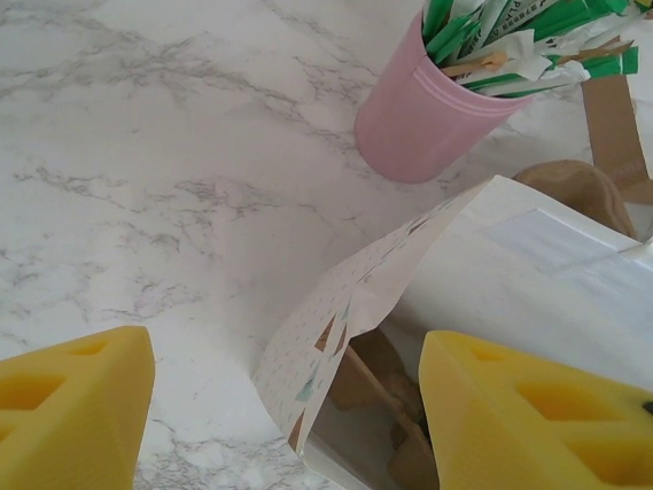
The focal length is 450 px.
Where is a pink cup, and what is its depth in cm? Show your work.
Position in the image: (419, 122)
Edge pixels: (380, 79), (471, 147)
Span in the image = √((471 − 380)² + (147 − 79)²) = 114 px
Actual span ≈ 9.5 cm
Depth = focal length × actual span ÷ span in the image = 450 × 9.5 ÷ 114 = 37.5 cm
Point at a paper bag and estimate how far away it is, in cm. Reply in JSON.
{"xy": [506, 266], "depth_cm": 22.0}
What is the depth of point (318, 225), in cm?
42.0
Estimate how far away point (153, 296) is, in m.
0.381
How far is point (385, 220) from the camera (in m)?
0.430
